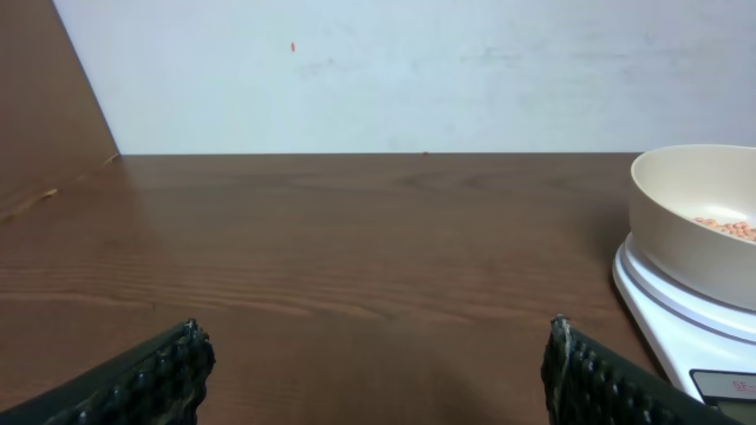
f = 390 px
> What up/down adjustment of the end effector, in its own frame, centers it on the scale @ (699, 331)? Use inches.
down: 4.7
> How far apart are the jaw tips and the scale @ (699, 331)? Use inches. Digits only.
11.2
